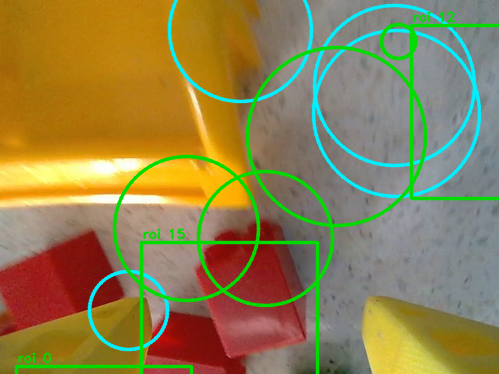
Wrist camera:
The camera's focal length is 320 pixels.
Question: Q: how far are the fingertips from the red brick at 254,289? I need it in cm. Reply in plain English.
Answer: It measures 2.6 centimeters.

